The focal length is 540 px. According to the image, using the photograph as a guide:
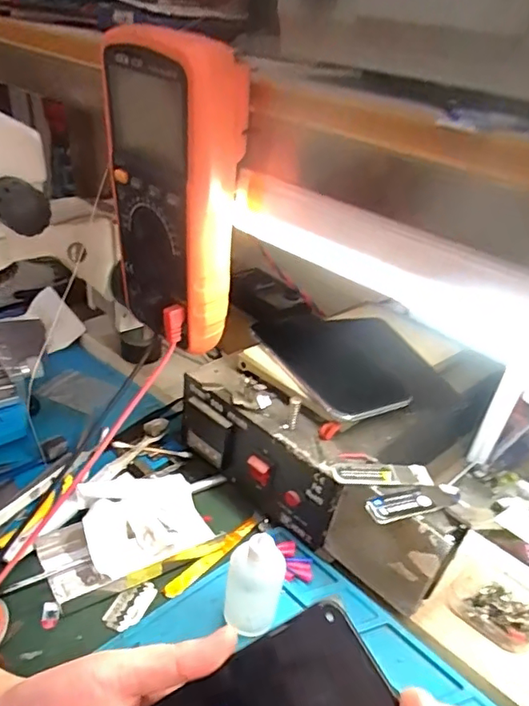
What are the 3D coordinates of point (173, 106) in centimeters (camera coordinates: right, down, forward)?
(-5.3, -13.5, 33.0)

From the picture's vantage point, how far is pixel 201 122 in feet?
1.013

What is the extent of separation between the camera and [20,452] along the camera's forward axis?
0.453 metres

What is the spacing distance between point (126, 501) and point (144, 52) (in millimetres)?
295

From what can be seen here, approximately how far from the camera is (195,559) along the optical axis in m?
0.386

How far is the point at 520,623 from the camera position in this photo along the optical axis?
0.368 m

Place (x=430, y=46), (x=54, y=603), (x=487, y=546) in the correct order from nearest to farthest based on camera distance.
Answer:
(x=430, y=46) → (x=54, y=603) → (x=487, y=546)

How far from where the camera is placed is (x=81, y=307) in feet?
2.209

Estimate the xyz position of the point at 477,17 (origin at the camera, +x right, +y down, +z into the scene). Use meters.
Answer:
(0.087, -0.134, 0.251)

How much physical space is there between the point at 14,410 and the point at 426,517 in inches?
14.27

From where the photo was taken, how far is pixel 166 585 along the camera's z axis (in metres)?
0.366

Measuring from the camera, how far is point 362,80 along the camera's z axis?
1.010ft

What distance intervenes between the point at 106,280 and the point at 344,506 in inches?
11.22

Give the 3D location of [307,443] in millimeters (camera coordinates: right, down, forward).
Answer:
(31, 68, 387)

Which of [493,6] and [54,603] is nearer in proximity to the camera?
[493,6]

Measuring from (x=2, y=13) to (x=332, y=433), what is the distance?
1.583 ft

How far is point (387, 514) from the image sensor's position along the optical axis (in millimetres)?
329

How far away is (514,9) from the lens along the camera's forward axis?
0.242 meters

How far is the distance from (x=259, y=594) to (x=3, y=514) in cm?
20.8

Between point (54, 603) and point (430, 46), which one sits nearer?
point (430, 46)

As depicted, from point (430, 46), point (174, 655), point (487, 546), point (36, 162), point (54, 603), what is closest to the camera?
point (174, 655)

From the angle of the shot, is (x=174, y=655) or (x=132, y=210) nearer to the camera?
(x=174, y=655)

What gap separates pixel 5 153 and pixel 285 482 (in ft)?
0.967
